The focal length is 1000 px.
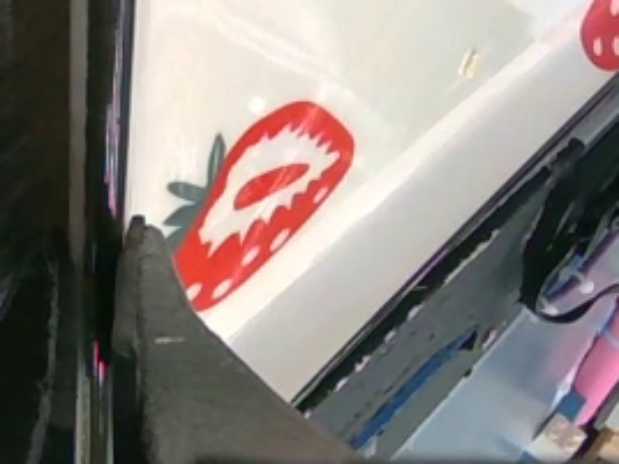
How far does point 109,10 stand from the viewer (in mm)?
118

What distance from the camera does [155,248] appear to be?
0.433ft

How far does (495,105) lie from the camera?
0.985ft

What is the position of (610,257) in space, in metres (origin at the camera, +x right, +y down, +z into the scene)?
(0.152, 0.011, 0.563)

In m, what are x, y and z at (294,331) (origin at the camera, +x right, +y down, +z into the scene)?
(-0.005, 0.025, 0.259)

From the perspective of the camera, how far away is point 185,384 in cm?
8.8

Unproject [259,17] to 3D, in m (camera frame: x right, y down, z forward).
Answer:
(-0.008, -0.034, 0.158)

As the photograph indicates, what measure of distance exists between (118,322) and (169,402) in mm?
23

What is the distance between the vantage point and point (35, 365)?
91 millimetres

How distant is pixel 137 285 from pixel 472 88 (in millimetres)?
175

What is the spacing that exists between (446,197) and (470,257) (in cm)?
7.9

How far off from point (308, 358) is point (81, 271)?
16.2 centimetres

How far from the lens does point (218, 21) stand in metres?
0.148

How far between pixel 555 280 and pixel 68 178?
1.320ft

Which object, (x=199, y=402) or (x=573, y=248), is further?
(x=573, y=248)

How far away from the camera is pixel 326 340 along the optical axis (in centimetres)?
29.3

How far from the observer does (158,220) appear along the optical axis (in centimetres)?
16.4

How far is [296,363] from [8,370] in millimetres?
192

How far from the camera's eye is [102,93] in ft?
0.406
